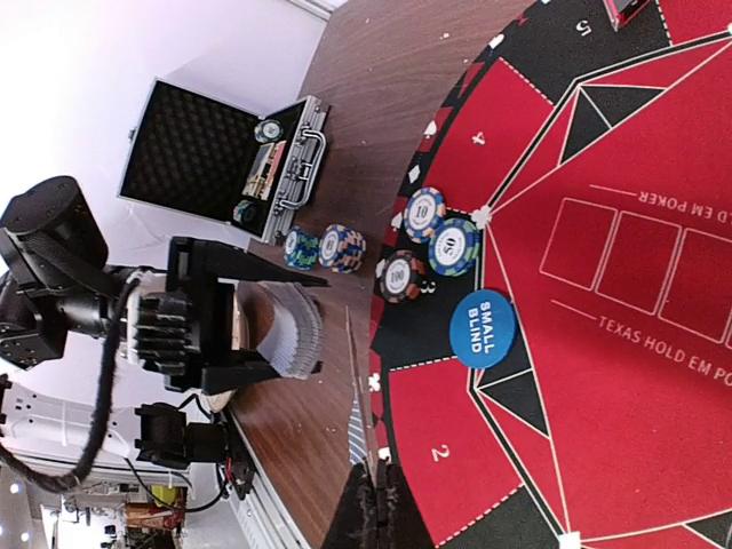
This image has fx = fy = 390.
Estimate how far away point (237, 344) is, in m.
0.50
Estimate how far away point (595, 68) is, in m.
0.19
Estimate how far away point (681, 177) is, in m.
0.15
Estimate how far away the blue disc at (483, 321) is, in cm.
23.8
